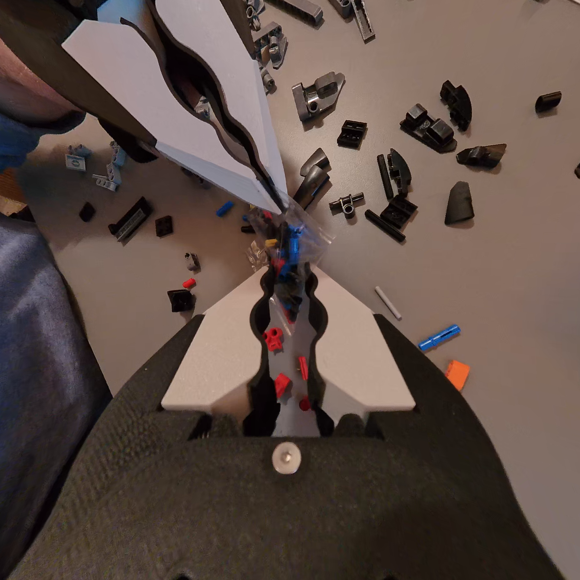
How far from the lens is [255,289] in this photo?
0.354 feet

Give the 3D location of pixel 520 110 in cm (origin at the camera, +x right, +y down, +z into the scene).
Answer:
(13.7, -10.7, 14.5)

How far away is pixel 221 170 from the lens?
0.381 ft

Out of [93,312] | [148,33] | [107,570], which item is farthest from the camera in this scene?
[93,312]

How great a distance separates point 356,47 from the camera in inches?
7.18

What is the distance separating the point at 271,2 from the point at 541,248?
11.23 inches

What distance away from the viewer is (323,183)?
0.17 metres

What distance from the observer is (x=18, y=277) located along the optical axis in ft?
0.75

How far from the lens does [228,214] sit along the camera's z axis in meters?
0.21

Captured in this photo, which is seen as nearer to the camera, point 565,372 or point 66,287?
point 565,372

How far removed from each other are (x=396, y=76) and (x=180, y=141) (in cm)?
16.2

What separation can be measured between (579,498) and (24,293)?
0.41 metres

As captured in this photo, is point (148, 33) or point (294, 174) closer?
point (148, 33)

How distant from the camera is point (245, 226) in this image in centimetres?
19.4

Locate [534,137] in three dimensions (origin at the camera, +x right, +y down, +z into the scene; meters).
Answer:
(0.142, -0.088, 0.141)

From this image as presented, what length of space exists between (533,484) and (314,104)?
0.27 m

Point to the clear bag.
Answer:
(288, 241)

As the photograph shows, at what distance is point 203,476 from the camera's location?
4.7 centimetres
